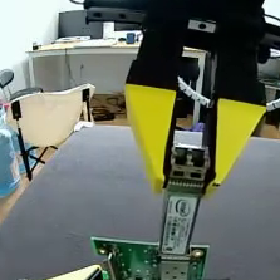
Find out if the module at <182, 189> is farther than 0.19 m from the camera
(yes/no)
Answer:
No
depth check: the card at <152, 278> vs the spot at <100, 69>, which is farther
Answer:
spot at <100, 69>
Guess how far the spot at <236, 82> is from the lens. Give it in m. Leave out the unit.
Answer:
0.14
